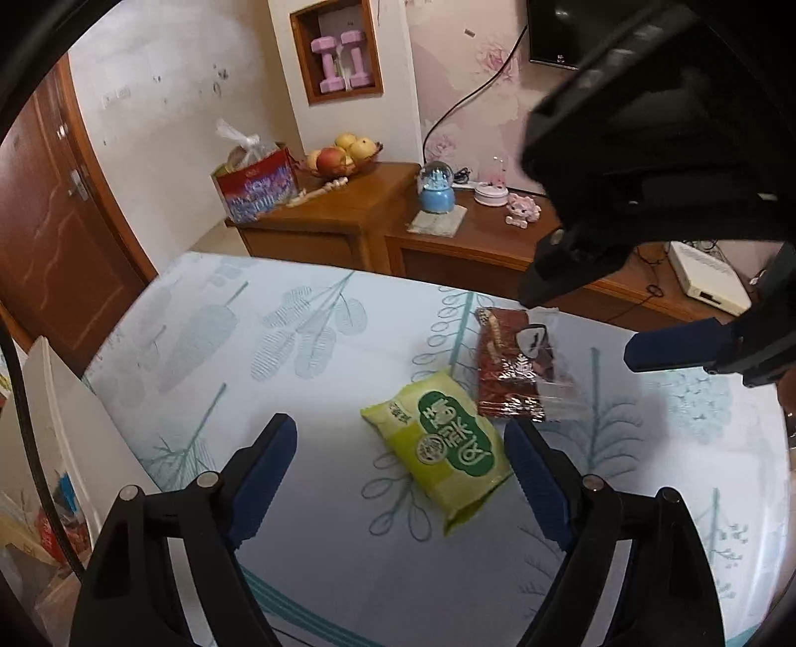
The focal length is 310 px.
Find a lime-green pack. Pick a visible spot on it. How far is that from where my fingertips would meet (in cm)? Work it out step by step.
Where the fingertips would meet: at (395, 417), depth: about 13.1 cm
Lime-green pack: at (451, 450), depth: about 11.9 cm
Ahead = object depth - fingertip depth = 11.9 - 13.1 = -1.2 cm
Right of the fingertips: about 2.3 cm
Down from the fingertips: about 1.2 cm
Total distance = sqrt(ahead^2 + right^2 + down^2) = sqrt((-1.2)^2 + 2.3^2 + 1.2^2) = 2.9 cm
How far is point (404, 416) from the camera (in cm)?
13.3
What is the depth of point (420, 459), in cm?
12.0
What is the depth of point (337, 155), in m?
0.728
